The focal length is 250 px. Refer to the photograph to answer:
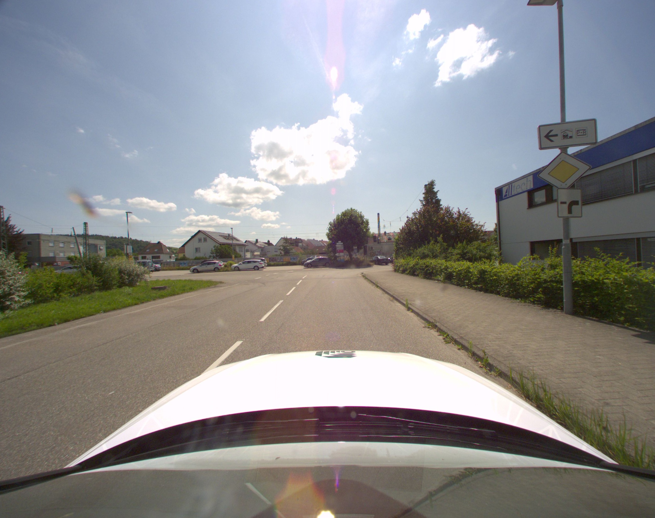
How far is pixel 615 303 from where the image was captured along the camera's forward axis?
4.42m

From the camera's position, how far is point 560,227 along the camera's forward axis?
12229mm

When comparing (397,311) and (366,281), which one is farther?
(366,281)

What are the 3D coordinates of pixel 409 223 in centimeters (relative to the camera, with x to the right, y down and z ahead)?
(646, -277, 2041)

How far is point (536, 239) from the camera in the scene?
1373 cm

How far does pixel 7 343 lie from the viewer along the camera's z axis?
5.76 metres

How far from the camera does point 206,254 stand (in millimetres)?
67149

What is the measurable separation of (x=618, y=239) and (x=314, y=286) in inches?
572

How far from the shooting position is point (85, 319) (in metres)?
8.07

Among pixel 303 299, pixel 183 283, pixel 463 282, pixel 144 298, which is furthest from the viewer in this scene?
pixel 183 283

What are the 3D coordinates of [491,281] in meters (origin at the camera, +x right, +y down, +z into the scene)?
(5.24, 0.76, 8.05)

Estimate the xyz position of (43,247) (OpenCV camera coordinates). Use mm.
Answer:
(-77459, -2732, 65863)

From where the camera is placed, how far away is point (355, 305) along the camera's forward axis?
25.6ft

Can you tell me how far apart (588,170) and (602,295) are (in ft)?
7.80

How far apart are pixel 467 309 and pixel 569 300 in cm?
200

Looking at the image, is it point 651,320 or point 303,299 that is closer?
point 651,320

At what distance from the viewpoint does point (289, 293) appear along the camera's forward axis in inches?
438

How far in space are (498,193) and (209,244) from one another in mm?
67186

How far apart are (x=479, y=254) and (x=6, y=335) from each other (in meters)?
20.3

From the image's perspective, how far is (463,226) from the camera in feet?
63.4

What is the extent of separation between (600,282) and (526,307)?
1.36m

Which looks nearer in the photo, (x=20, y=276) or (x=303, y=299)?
(x=303, y=299)

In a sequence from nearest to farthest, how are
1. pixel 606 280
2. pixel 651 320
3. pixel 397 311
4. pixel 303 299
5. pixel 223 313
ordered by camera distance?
pixel 651 320 < pixel 606 280 < pixel 397 311 < pixel 223 313 < pixel 303 299
